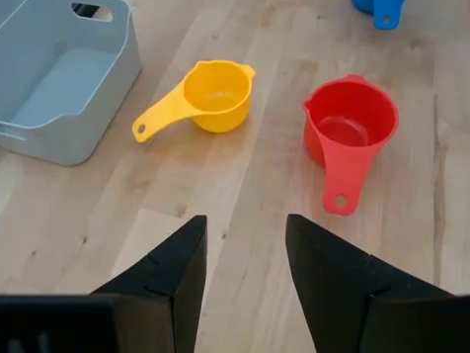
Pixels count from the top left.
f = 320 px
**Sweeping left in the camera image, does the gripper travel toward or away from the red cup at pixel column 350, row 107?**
away from

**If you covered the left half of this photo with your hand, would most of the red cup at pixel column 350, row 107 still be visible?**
yes

